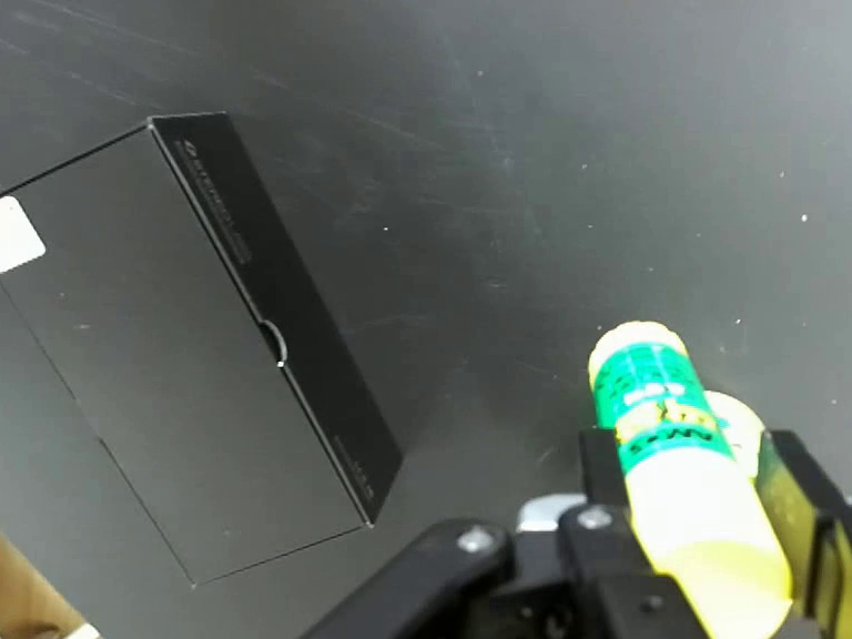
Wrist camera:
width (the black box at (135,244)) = 12.0cm
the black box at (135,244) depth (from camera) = 34.2cm
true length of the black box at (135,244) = 19.5cm
